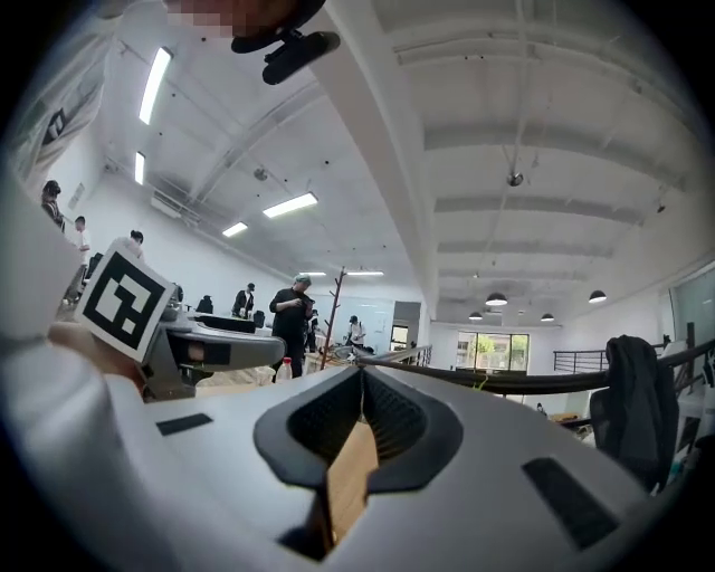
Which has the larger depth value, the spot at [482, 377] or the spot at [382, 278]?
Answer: spot at [382, 278]
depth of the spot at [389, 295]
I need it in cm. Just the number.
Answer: 600
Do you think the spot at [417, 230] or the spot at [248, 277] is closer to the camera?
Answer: spot at [417, 230]
